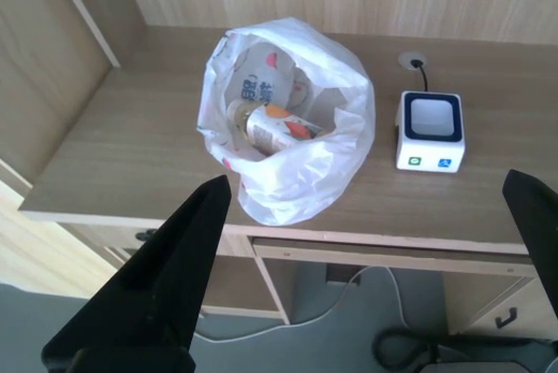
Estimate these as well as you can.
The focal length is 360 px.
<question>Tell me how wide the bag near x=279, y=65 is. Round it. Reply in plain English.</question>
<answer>Edge to edge, the bag near x=279, y=65 spans 26 cm.</answer>
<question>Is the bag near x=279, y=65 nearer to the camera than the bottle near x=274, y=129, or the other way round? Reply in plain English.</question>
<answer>Of the bottle near x=274, y=129 and the bag near x=279, y=65, the shallower in depth is the bottle.</answer>
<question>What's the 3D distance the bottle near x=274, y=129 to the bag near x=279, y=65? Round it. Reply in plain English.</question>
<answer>Going straight from the bottle near x=274, y=129 to the bag near x=279, y=65 covers 15 cm.</answer>
